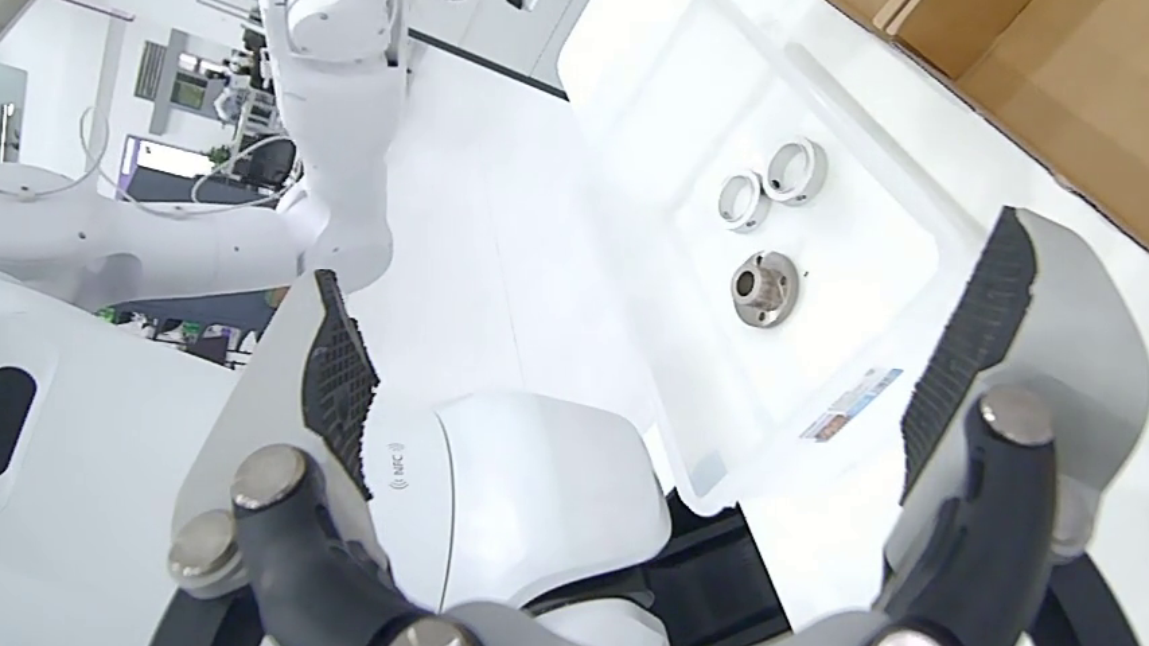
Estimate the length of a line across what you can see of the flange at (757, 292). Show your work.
Physical size: about 4.9 cm
Endpoints: (732, 297), (799, 284)
Size in pixels = sqrt((799 - 732)^2 + (297 - 284)^2) = 68 px
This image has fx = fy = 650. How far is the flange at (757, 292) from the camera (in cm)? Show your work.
Depth = focal length * physical size / size in pixels = 650 * 4.9 / 68 = 46.8 cm
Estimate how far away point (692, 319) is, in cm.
53.5
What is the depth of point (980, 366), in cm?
8.7
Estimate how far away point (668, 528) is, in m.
0.54
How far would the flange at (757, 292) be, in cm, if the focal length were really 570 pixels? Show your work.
Depth = focal length * physical size / size in pixels = 570 * 4.9 / 68 = 41.1 cm
